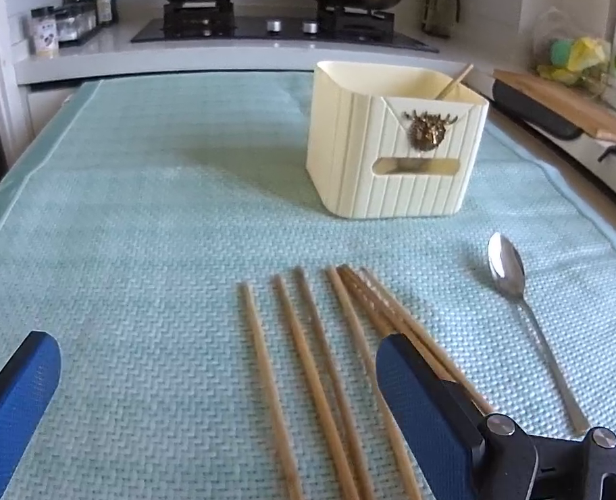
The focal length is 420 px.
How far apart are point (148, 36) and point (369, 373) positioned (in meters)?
0.884

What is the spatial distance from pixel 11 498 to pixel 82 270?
19.6 centimetres

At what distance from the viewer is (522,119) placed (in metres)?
0.725

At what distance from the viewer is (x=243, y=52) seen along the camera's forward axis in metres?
0.761

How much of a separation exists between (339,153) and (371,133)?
0.122 feet

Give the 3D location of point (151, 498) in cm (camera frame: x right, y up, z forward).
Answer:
(-7.2, -13.0, 17.6)

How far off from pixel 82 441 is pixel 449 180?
0.381m

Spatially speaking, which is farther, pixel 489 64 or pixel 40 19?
pixel 489 64

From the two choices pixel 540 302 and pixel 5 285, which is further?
pixel 540 302

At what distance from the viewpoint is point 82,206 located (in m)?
0.372

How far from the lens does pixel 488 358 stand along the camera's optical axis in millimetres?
283

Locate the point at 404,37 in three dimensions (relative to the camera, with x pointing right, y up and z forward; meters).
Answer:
(0.301, 0.585, 1.054)

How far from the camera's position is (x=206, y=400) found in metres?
0.233

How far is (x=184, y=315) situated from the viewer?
284 mm

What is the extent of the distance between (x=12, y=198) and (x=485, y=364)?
1.552 feet

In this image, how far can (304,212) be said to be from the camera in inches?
16.03

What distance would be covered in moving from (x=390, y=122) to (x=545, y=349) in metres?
0.231

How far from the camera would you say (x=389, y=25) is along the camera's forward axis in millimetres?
1004

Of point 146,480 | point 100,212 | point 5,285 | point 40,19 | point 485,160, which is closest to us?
point 146,480

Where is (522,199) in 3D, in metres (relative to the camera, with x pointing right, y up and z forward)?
(0.283, 0.059, 0.490)

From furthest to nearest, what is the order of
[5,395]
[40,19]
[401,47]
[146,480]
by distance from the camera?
[401,47], [40,19], [146,480], [5,395]

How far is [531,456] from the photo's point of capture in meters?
0.069

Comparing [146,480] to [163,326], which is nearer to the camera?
[146,480]
